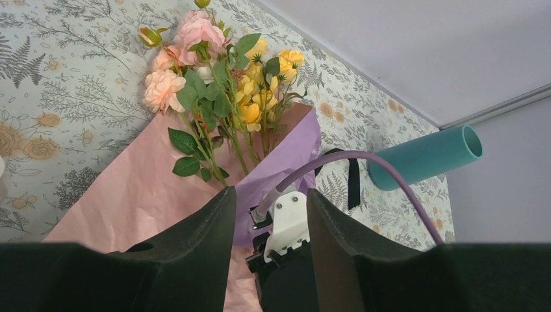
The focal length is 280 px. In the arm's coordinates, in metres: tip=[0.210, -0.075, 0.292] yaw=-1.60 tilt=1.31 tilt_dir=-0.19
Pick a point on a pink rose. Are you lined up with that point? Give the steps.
Pink rose: at (165, 82)
Spot straight below the gripper: (163, 242)
Offset right in the image ≈ -0.041 m
Offset up in the image ≈ 0.210 m
Image right, in the arm's axes = (cos(yaw), sin(yaw)) = (cos(-1.60), sin(-1.60)) = (-0.029, -1.000)
Image up, in the arm's axes = (-sin(yaw), cos(yaw)) = (1.000, -0.029)
Move = offset right × image right + offset up × image up = -0.041 × (-0.029, -1.000) + 0.210 × (1.000, -0.029) = (0.211, 0.035) m
Goal = tip + move = (0.210, -0.075) + (0.211, 0.035) = (0.421, -0.040) m
Length of the move = √(0.211² + 0.035²) = 0.214 m
Lined up (within 0.02 m)? 0.214 ≥ 0.02, so no
